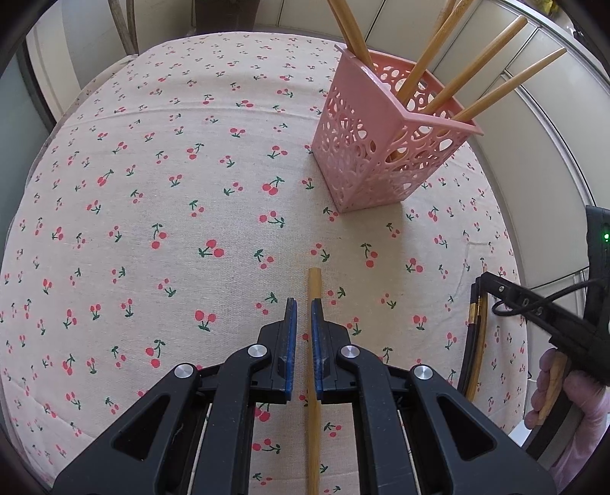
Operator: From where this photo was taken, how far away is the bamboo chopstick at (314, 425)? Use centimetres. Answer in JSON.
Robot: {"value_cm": 11.7}
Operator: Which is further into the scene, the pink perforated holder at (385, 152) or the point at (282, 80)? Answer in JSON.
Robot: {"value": "point at (282, 80)"}
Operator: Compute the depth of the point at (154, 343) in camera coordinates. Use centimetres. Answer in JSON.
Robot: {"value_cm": 11.3}
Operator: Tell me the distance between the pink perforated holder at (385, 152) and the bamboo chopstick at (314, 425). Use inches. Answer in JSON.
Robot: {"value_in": 6.5}
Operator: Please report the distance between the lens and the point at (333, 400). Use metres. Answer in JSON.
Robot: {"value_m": 0.063}
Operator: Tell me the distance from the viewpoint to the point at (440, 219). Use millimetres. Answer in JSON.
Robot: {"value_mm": 200}
